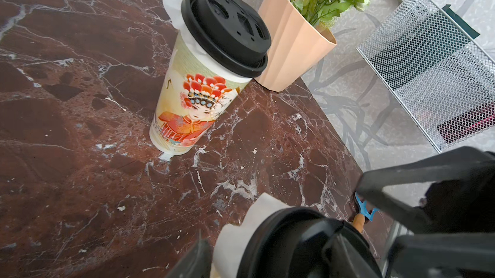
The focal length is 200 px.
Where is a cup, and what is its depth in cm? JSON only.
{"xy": [222, 46], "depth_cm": 16.4}
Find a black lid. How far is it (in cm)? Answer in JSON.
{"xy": [226, 26], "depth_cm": 15.9}
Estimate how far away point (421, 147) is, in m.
0.61
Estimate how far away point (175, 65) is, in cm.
18.9
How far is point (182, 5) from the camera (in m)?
0.16
